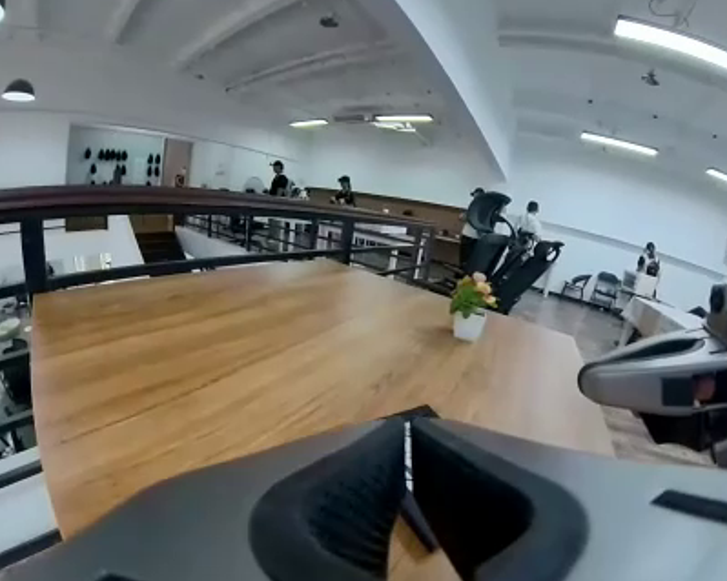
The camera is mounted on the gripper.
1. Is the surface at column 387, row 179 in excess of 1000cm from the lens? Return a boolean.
false
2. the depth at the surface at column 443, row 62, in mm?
Estimated at 1588mm.
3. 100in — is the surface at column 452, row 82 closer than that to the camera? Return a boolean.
true
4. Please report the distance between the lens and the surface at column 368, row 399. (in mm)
Its depth is about 353mm.
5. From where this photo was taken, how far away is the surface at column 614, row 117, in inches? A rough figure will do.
Estimated at 111in.
